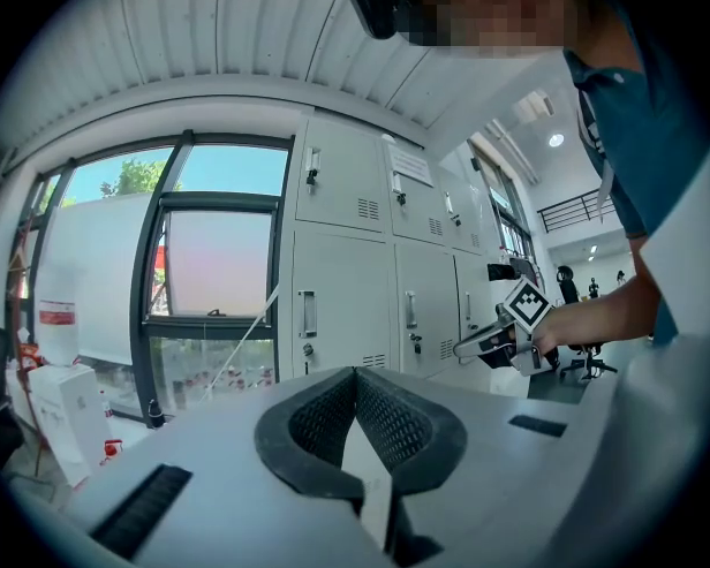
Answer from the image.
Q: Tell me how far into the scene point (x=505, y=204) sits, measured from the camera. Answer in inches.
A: Relative to the camera, point (x=505, y=204) sits at a depth of 122.3 inches.
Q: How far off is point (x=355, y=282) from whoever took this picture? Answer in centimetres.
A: Along the camera's viewing axis, point (x=355, y=282) is 46.9 centimetres out.
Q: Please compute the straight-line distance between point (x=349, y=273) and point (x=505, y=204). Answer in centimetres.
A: Point (x=349, y=273) and point (x=505, y=204) sit about 475.0 centimetres from each other.
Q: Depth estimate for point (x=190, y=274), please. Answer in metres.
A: Point (x=190, y=274) appears at a camera distance of 0.927 metres.
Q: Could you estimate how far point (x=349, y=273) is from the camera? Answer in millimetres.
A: From where the picture was taken, point (x=349, y=273) is about 466 millimetres away.
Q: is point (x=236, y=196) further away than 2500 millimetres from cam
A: No
